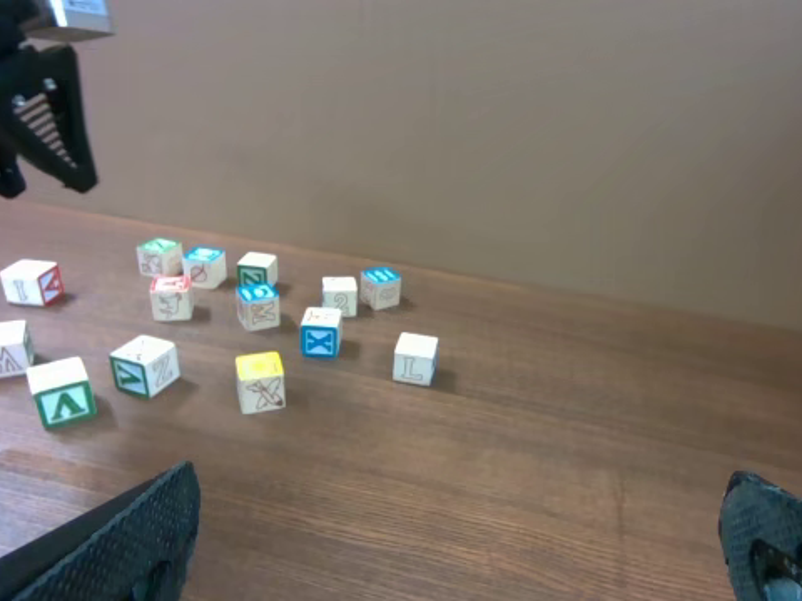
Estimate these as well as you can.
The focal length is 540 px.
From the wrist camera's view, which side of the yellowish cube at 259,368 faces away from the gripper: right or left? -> left
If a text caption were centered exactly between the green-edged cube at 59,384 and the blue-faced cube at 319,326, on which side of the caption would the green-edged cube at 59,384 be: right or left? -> left
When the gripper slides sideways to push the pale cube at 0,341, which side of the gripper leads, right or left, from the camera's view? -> left
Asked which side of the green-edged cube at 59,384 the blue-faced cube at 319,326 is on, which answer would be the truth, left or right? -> right
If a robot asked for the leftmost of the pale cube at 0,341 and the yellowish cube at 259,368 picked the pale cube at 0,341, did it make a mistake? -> no
